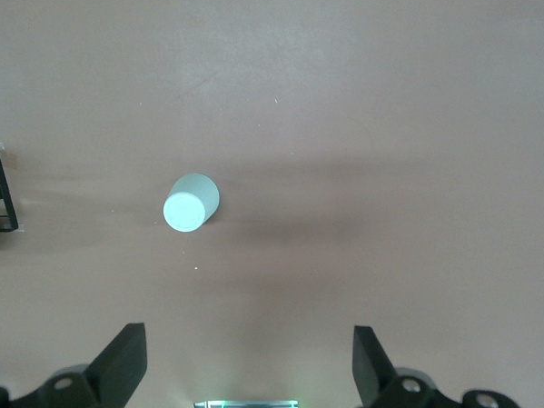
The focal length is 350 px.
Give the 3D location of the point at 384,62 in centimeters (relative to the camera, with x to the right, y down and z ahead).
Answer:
(15.9, -20.0, 49.3)

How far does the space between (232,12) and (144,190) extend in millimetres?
289

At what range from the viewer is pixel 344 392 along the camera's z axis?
2.155 ft

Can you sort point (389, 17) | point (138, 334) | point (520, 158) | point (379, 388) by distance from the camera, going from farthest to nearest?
1. point (520, 158)
2. point (389, 17)
3. point (138, 334)
4. point (379, 388)

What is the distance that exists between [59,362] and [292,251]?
479 mm

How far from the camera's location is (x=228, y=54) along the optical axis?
1.616 ft

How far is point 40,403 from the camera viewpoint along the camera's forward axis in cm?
10.2

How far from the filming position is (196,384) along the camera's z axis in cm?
65.4

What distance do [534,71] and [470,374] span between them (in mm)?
530

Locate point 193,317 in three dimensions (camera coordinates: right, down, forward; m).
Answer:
(-0.136, 0.199, 0.613)

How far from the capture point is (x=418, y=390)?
0.330ft

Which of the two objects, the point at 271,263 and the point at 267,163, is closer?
the point at 267,163

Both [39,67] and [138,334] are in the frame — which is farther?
[39,67]

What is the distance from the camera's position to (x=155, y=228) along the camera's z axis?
0.57 m

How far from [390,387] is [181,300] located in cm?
54.5

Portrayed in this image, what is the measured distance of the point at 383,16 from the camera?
477 millimetres

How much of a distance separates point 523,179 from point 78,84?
685 mm

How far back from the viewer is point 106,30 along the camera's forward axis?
1.592 feet

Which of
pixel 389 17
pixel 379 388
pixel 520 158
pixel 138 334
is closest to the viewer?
pixel 379 388

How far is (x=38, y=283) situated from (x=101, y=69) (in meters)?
0.37

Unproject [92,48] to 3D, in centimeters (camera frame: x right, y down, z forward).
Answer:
(-25.2, -21.7, 49.2)

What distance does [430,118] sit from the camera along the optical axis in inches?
20.25
